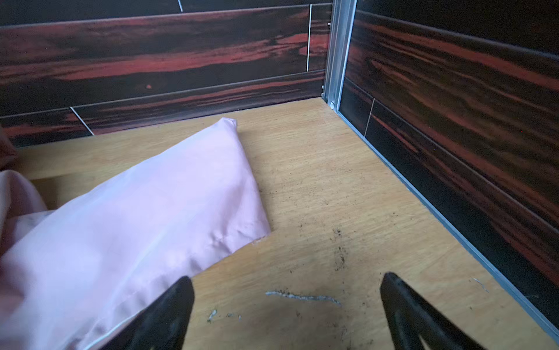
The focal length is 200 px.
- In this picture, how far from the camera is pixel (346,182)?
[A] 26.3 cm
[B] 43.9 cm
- [A]
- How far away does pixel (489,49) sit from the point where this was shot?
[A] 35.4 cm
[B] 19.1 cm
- [B]
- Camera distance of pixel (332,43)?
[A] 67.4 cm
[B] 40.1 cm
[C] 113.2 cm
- [B]
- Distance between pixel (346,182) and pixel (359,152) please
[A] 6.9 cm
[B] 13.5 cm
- [A]
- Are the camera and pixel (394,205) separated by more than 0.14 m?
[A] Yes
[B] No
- [A]
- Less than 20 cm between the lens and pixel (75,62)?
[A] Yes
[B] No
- [B]
